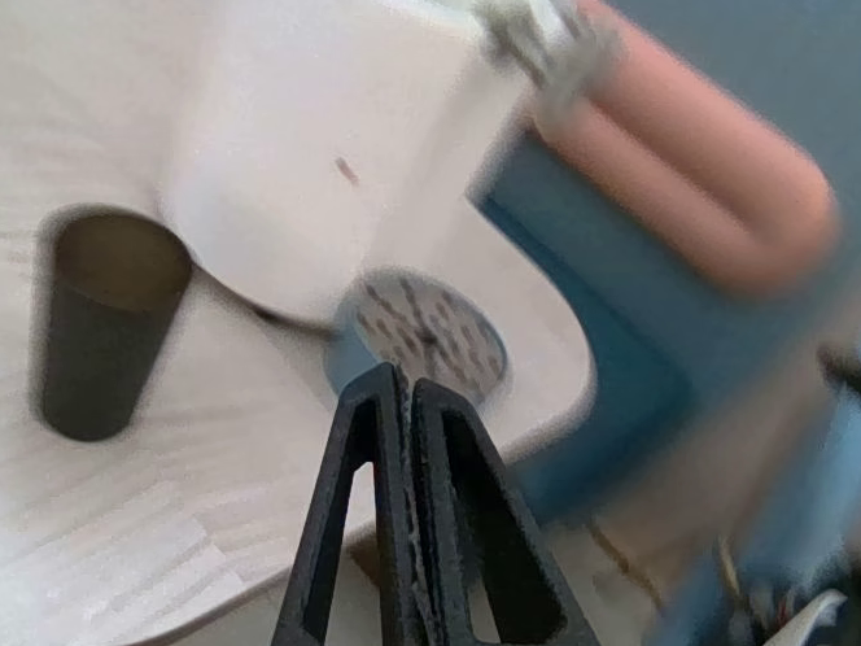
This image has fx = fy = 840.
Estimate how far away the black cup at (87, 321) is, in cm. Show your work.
Actual size ≈ 12.9 cm
Edge pixels: (45, 423), (134, 213)
Size in pixels = sqrt((134 - 45)^2 + (423 - 213)^2) = 228 px
Depth = focal length * actual size / size in pixels = 840 * 12.9 / 228 = 47.5 cm
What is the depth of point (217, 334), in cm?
59.5
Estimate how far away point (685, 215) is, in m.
1.28
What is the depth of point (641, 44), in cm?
127.1
